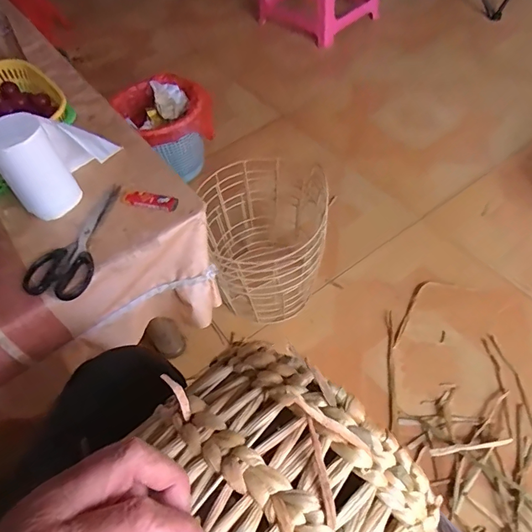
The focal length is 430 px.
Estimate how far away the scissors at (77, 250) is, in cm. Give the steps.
Edge pixels: (22, 283), (120, 190)
Actual size parallel to the image plane ~ 18.5 cm
Size in the image = sqrt((120 - 22)**2 + (283 - 190)**2) = 135 px
Depth = focal length * actual size / size in the image = 430 * 18.5 / 135 = 58.9 cm
